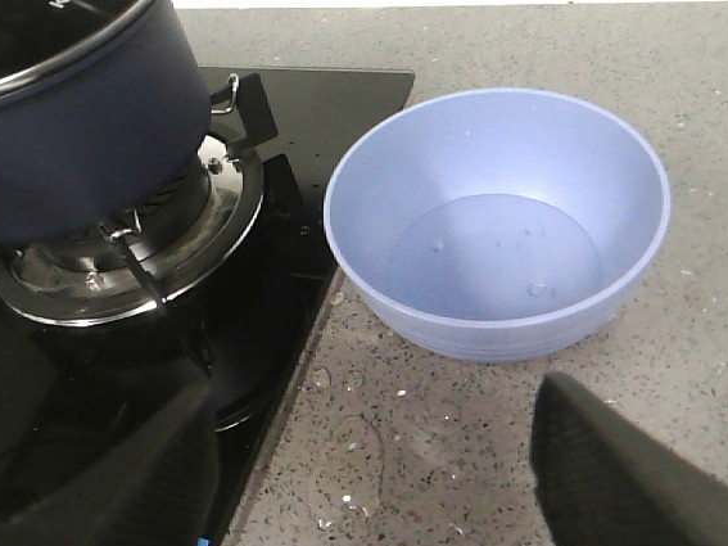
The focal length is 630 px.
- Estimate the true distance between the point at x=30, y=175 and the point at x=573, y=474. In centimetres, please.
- Around 26.2cm, point to point.
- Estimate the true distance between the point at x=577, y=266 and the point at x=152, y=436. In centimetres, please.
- Around 26.0cm, point to point.
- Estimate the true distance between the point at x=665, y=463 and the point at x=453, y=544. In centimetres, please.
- Around 19.0cm, point to point.
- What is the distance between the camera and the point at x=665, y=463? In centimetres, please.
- Around 8.2cm.
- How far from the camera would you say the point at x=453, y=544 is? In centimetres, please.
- Roughly 25.3cm from the viewpoint.
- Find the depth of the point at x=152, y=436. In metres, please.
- Somewhere near 0.093m.
